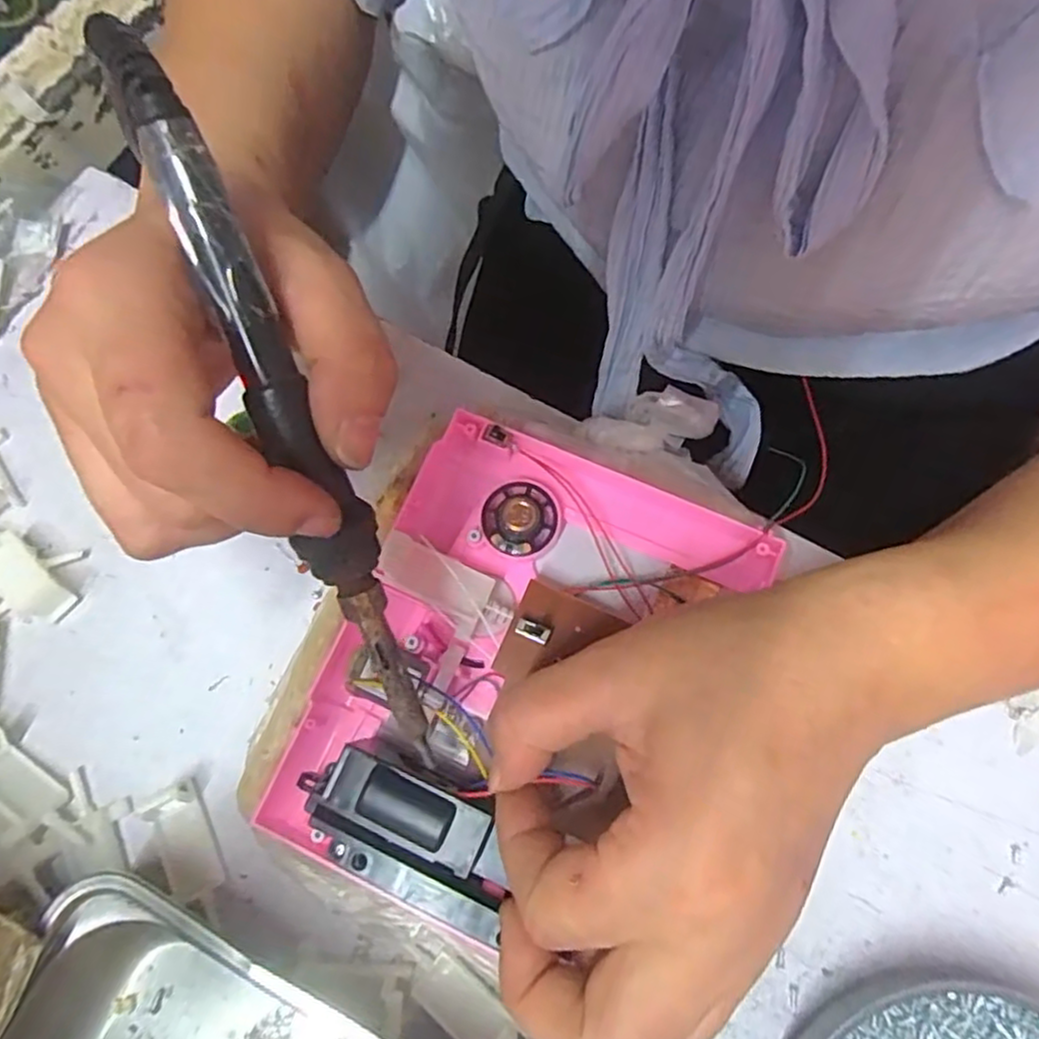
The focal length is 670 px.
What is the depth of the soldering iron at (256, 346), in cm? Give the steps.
Edges: (100, 14), (431, 753)
Physical span parallel to the image plane ≈ 21.0 cm
Span in pixels = √((431 - 100)² + (753 - 14)²) = 810 px
Depth = focal length · physical span / span in pixels = 670 · 21.0 / 810 = 17.4 cm
